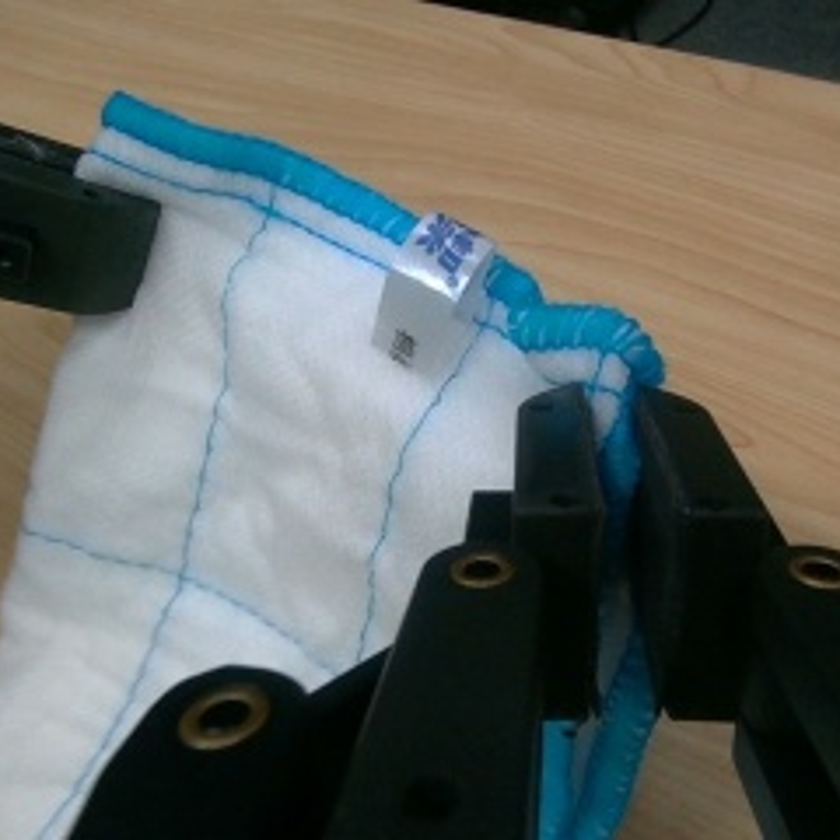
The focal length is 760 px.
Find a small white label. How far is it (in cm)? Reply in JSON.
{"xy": [442, 260], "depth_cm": 9.9}
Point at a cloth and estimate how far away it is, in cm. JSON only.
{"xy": [260, 463], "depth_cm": 12.9}
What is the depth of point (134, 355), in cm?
14.0
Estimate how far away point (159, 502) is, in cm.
14.3
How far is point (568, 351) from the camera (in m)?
0.101
